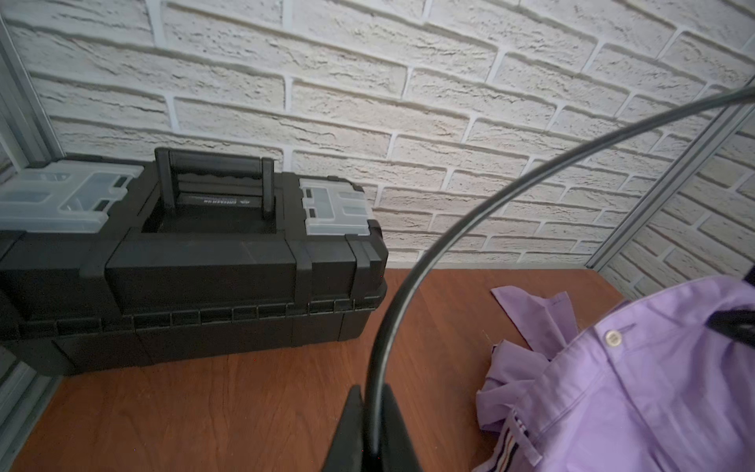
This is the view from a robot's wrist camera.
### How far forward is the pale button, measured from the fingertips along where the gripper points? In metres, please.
Around 0.110 m

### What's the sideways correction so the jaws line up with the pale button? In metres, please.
0.210 m right

